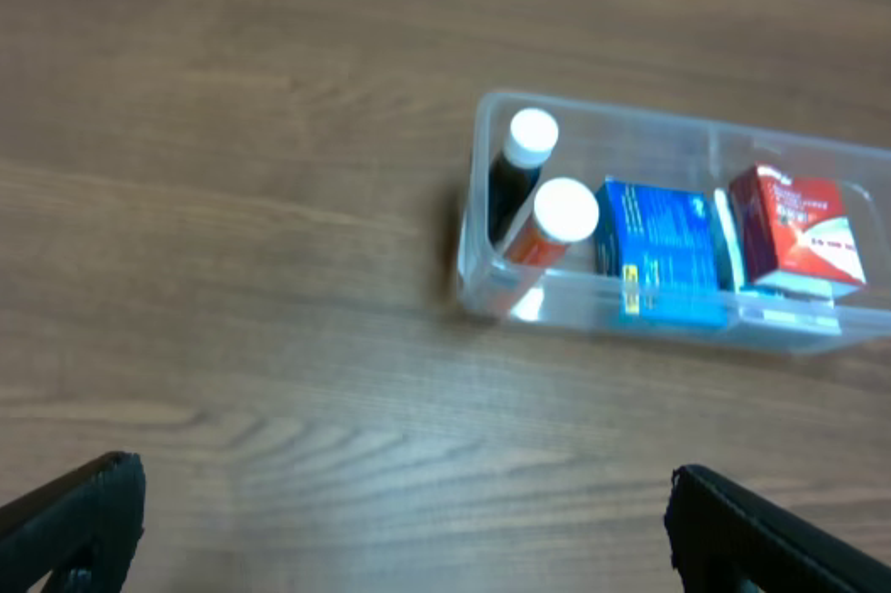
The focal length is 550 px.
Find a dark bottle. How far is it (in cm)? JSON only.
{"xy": [524, 154], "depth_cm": 32.7}
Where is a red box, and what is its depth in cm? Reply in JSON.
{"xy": [802, 261], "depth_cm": 36.4}
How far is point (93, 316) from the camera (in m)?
0.365
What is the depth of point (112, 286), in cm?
37.5
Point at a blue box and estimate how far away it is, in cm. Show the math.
Location: (651, 235)
Edges: (597, 254), (714, 254)
Size in pixels = 714 − 597 = 117 px
True size ≈ 8.3 cm
Depth = focal length × true size / size in pixels = 550 × 8.3 / 117 = 39.0 cm
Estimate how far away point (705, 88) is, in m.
0.528
